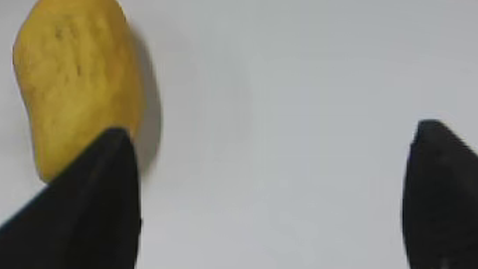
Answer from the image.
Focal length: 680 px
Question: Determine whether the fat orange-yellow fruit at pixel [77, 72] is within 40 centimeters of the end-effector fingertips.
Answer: yep

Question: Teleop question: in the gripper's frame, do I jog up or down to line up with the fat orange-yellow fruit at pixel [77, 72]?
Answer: down

